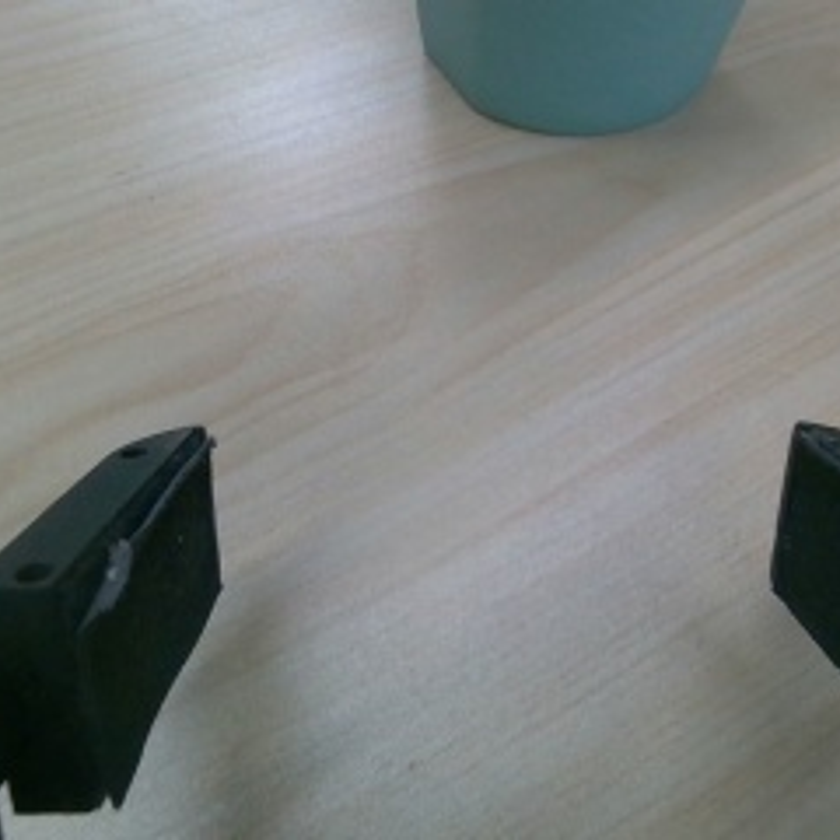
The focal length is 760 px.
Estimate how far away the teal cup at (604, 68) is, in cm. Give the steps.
Actual span ≈ 6.1 cm
Edges: (439, 68), (712, 68)
Span in pixels = 712 - 439 = 273 px
Depth = focal length × actual span / span in pixels = 760 × 6.1 / 273 = 17.0 cm
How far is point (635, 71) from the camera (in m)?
0.158
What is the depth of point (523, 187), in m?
0.163
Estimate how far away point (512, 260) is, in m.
0.153
